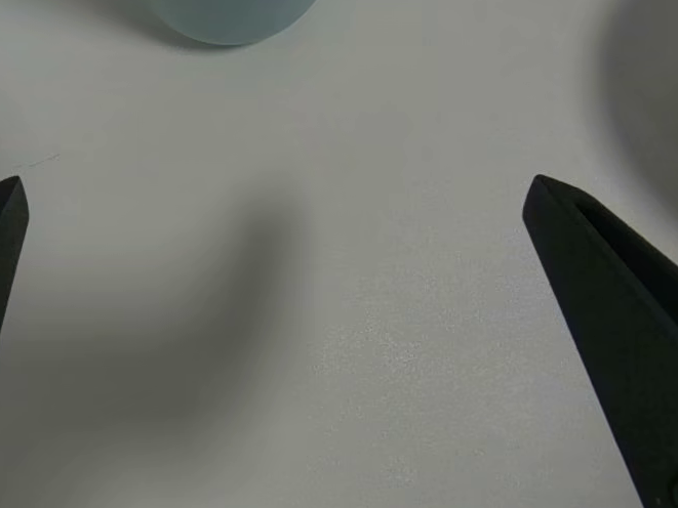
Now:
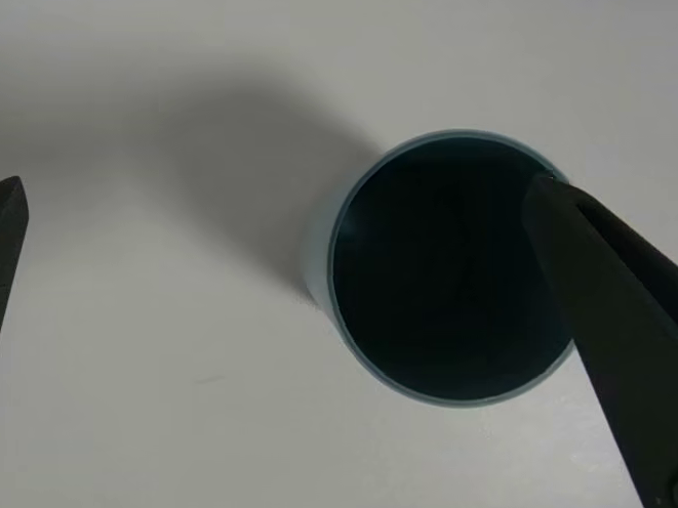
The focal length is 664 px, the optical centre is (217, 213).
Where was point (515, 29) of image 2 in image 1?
out of view
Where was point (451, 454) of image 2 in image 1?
[361, 218]
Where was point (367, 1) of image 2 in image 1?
out of view
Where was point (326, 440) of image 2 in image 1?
[196, 228]
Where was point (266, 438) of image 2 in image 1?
[118, 238]
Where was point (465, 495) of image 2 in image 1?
[389, 268]
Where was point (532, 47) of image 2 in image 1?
out of view
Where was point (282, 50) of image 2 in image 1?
out of view
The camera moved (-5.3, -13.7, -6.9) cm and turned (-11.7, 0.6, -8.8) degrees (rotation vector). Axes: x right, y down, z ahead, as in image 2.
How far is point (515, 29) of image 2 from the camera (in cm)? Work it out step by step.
Same point in image 1: out of view, so can't triangulate
Depth ~ 28.1 cm
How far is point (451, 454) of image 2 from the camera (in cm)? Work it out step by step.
Same point in image 1: (361, 218)
Lens distortion: small
With the camera's turn undone = (361, 218) rotated by (11.7, -0.6, 8.8) degrees = (364, 103)
Shift in y = 103 - 454 = -351 px
Pixels from centre = 103 - 213 = -110 px
Depth = (focal length * move down - pixels from centre * move ahead) / shift = (664 * (-13.7) - (-110) * (-6.9)) / (-351) = (-9096.8 - 759) / (-351) = -9855.8 / (-351) = 28.1 cm
